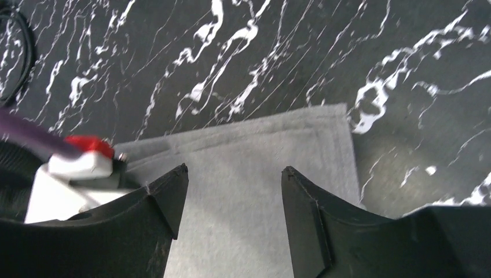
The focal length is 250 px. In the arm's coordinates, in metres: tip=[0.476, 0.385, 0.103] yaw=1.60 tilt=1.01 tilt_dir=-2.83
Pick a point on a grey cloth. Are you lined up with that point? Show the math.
Grey cloth: pixel (230, 244)
Where the gripper would land if lowered vertically: (272, 168)
Error right in the image ≈ -0.041 m
Error up in the image ≈ -0.072 m
Image right, in the arm's axes = (cos(yaw), sin(yaw)) = (cos(1.60), sin(1.60)) = (-0.029, 1.000)
Image up, in the arm's axes = (-sin(yaw), cos(yaw)) = (-1.000, -0.029)
Move = error right × image right + error up × image up = -0.041 × (-0.029, 1.000) + (-0.072) × (-1.000, -0.029) = (0.073, -0.039) m
Target = tip + move = (0.476, 0.385) + (0.073, -0.039) = (0.549, 0.346) m
Distance to move = √(0.073² + (-0.039)²) = 0.083 m
Lined up (within 0.02 m)? 0.083 ≥ 0.02, so no
